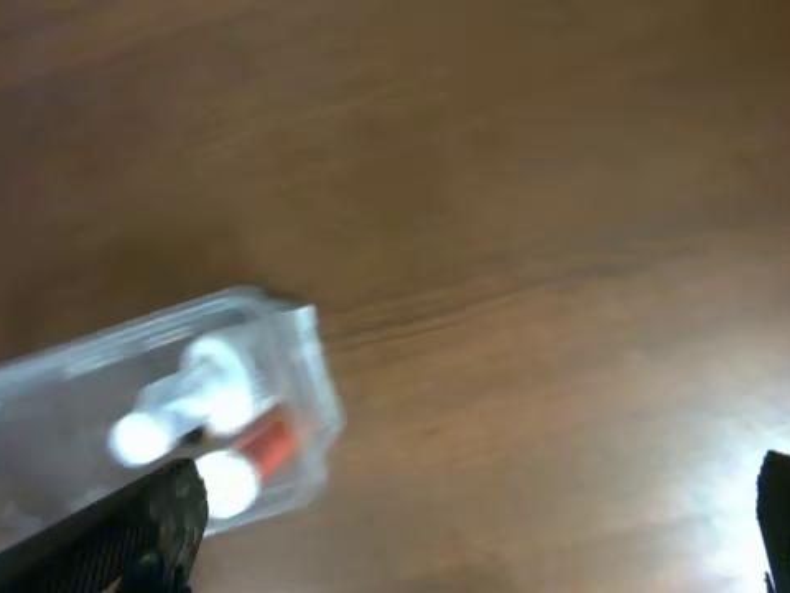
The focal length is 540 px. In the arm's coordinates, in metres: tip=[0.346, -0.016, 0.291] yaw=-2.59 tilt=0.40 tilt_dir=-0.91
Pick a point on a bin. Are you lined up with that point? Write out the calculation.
Bin: at (305, 432)
Going straight down, the gripper lands at: (482, 328)
Gap right in the image ≈ -0.118 m
Gap up in the image ≈ -0.067 m
Image right, in the arm's axes = (cos(yaw), sin(yaw)) = (cos(-2.59), sin(-2.59)) = (-0.852, -0.524)
Image up, in the arm's axes = (-sin(yaw), cos(yaw)) = (0.524, -0.852)
Move = gap right × image right + gap up × image up = -0.118 × (-0.852, -0.524) + (-0.067) × (0.524, -0.852) = (0.065, 0.119) m
Goal = tip + move = (0.346, -0.016) + (0.065, 0.119) = (0.411, 0.103) m
Distance to move = √(0.065² + 0.119²) = 0.136 m
Lined up (within 0.02 m)? 0.136 ≥ 0.02, so no
